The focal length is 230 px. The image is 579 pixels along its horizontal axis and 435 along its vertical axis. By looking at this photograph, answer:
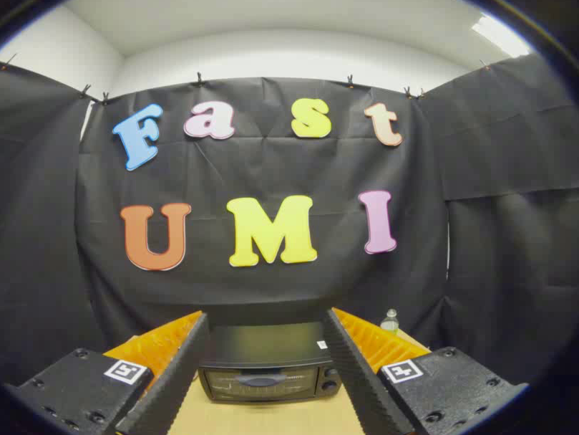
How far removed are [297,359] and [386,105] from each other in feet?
4.68

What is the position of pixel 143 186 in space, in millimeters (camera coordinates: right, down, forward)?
(-615, -156, 829)

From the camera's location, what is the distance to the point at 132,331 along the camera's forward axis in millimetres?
705

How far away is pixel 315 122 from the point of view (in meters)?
1.03

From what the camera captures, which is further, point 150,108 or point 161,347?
point 150,108

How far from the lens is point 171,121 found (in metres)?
0.90

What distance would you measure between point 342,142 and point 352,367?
1.10 metres

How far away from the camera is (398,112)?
110.1cm

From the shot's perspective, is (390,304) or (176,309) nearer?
(176,309)

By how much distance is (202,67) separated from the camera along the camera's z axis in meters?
1.00

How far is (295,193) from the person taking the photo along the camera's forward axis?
3.155ft

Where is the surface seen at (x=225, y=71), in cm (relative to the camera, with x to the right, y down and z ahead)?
(-33.9, -96.1, 101.3)

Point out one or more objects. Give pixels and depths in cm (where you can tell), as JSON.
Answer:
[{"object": "pale wooden bench", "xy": [262, 428]}, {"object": "black toaster oven", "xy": [268, 363], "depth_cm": 40.7}]

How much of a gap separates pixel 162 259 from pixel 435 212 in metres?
1.29

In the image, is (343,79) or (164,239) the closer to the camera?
(164,239)

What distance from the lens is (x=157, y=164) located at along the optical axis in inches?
33.73

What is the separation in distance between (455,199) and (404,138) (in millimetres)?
461

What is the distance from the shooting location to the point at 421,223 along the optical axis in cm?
101.0
